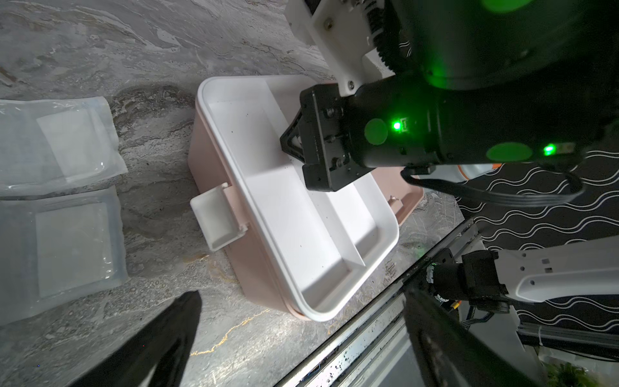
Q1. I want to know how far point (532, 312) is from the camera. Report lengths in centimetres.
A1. 56.2 cm

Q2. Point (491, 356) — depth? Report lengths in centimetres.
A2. 6.4 cm

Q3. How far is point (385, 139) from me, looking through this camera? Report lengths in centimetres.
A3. 13.5 cm

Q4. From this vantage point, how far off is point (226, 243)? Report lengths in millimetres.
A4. 181 mm

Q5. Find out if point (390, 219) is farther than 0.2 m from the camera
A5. Yes

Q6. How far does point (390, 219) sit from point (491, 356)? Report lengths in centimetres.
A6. 20.2 cm

